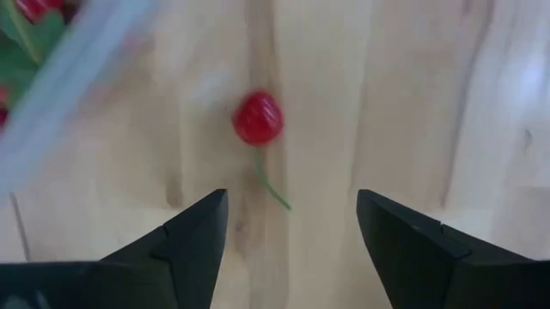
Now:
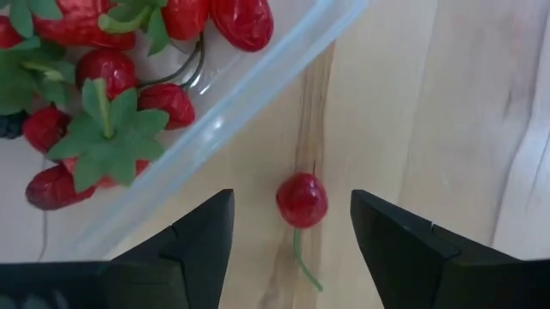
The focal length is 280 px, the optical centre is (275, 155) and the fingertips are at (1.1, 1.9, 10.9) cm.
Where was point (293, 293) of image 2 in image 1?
[264, 216]
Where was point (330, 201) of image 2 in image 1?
[287, 116]
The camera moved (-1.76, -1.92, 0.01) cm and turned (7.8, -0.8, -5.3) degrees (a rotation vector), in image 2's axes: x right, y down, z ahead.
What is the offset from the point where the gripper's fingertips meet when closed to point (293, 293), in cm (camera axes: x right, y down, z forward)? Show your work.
Match in image 1: (264, 216)
Lens distortion: small
Without the rotation = (264, 216) rotated by (-7.8, 0.8, 5.3) degrees = (260, 256)
Shift in y = 256 - 293 = -37 px
Pixels from centre = 256 - 155 = 101 px
Depth = (focal length × move down - pixels from centre × move ahead) / shift = (280 × (-1.92) - 101 × 0.01) / (-37) = (-537.6 - 1.01) / (-37) = -538.61 / (-37) = 14.6 cm
Right of the camera = (x - centre x) × depth / focal length = (293 - 275) × 14.6 / 280 = 0.9 cm
Down from the camera = (y - centre y) × depth / focal length = (293 - 155) × 14.6 / 280 = 7.2 cm
Offset = (right, down, depth) - fingertips = (0.9, 7.2, 14.6) - (1.1, 1.9, 10.9) = (-0.2, 5.3, 3.7) cm
Between the fingers? no
